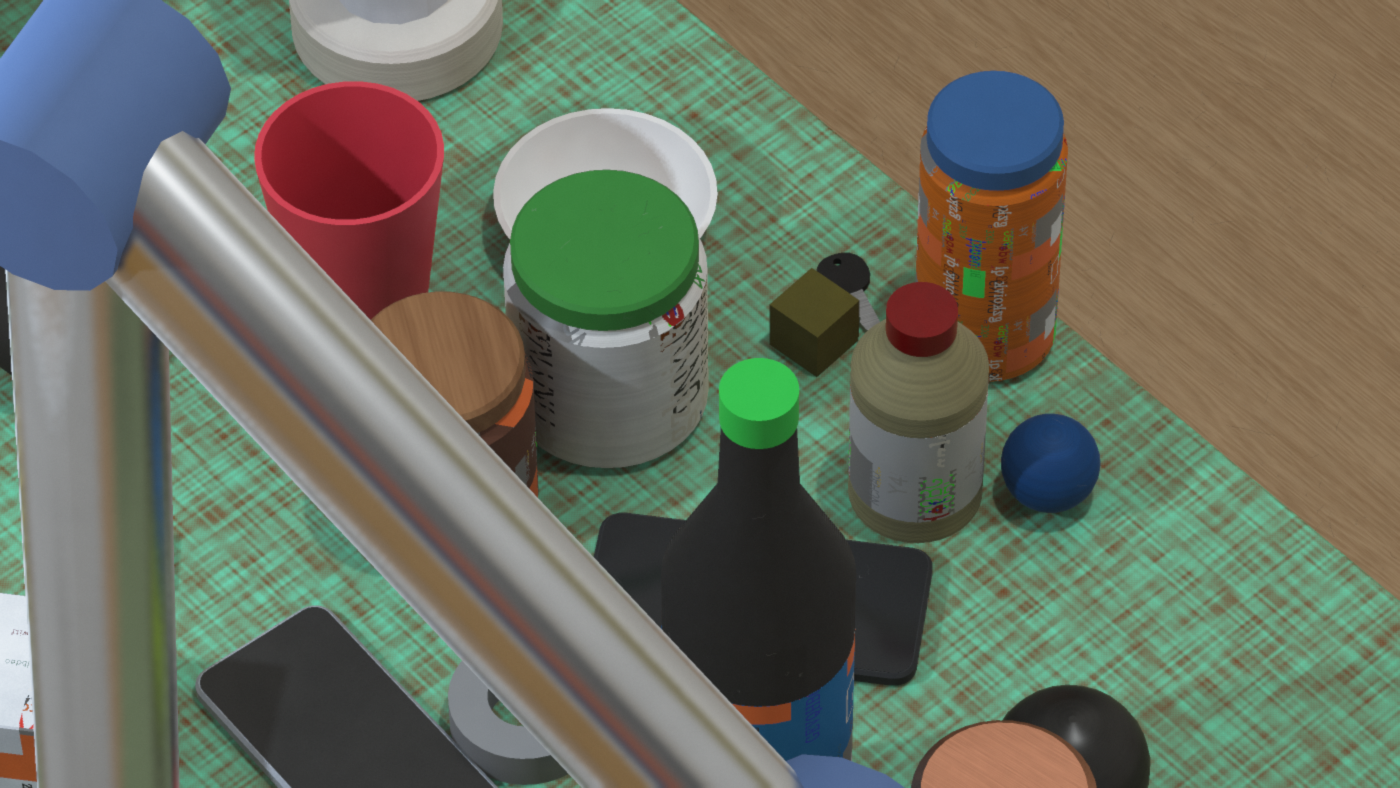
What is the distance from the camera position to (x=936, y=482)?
96.22 inches

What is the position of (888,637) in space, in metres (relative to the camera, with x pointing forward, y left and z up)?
(2.435, -0.080, -0.103)

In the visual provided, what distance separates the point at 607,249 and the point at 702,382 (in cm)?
9.0

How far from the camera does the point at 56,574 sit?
79.64 inches

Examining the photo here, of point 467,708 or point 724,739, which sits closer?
point 724,739

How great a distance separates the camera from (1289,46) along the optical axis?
12.544 feet

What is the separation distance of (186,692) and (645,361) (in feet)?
0.79

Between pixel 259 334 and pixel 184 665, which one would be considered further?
pixel 184 665

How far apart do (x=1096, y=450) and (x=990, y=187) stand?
129 mm

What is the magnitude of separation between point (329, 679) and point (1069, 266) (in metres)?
1.36

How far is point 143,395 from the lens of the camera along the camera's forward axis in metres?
1.95

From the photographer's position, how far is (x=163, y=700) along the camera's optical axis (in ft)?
6.90

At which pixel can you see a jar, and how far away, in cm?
(995, 212), 243.3 cm

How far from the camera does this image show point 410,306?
242.6cm

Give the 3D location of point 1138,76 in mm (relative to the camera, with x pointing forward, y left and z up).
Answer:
(3808, -290, 210)

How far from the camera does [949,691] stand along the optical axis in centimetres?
242.8

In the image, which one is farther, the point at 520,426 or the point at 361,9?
the point at 361,9

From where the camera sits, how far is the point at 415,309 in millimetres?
2425
